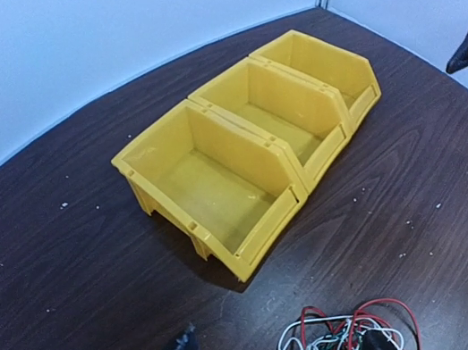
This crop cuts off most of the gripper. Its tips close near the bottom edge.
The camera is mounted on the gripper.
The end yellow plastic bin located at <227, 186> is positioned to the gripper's left.
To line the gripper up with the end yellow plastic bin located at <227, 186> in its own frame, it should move 63 millimeters to the left and 59 millimeters down.
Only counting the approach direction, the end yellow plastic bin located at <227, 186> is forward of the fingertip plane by 270 millimeters.
